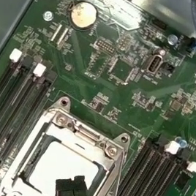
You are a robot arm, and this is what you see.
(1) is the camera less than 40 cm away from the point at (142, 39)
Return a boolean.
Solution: true
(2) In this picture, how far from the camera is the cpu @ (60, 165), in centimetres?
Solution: 22.4 cm
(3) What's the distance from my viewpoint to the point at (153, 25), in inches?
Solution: 9.3 in
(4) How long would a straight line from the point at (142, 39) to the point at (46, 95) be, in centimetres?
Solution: 8.8 cm
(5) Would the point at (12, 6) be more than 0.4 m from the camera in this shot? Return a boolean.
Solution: false
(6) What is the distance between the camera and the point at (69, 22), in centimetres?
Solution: 22.6 cm
